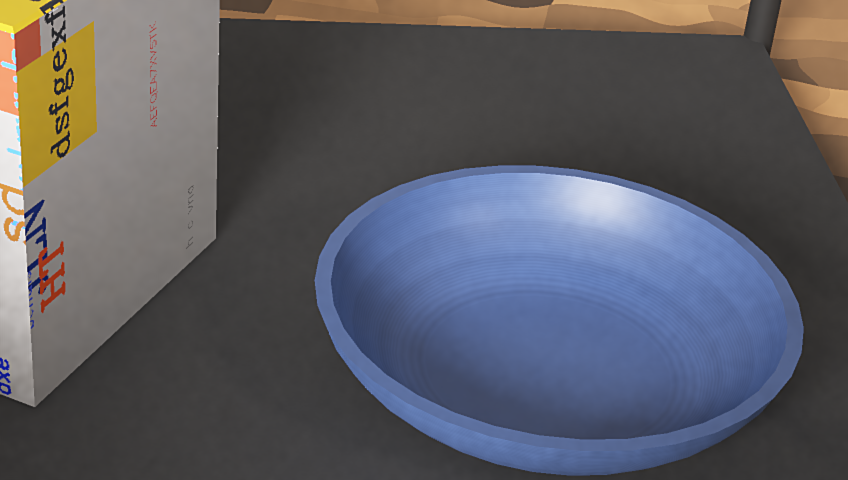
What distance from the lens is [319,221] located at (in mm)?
383

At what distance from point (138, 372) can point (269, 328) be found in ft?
0.096

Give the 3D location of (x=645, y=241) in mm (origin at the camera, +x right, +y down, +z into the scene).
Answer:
(46, 0, 361)

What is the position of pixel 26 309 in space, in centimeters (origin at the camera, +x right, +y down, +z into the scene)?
(-7.1, 1.2, 30.9)

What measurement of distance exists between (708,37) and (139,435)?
0.223 m

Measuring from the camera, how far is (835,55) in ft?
1.612

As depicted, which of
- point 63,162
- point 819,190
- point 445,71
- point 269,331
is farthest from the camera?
point 445,71

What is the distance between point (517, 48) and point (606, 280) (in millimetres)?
116

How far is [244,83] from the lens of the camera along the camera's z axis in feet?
1.418

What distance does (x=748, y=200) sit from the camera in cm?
40.5

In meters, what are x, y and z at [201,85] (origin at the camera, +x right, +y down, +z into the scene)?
(-0.044, -0.031, 0.345)

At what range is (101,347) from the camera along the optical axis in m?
0.339

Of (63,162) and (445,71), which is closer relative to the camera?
(63,162)

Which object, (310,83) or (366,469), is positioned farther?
(310,83)

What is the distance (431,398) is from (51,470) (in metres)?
0.071

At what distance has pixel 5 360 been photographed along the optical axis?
31.8 cm

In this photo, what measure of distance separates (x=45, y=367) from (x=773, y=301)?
138 mm

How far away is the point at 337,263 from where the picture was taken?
0.333 meters

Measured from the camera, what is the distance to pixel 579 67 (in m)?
0.454

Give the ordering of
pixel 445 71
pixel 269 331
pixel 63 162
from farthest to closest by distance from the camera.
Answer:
1. pixel 445 71
2. pixel 269 331
3. pixel 63 162

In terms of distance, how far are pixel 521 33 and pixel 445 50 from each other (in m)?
0.024

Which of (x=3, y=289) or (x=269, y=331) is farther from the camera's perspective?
(x=269, y=331)

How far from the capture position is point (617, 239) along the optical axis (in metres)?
0.363
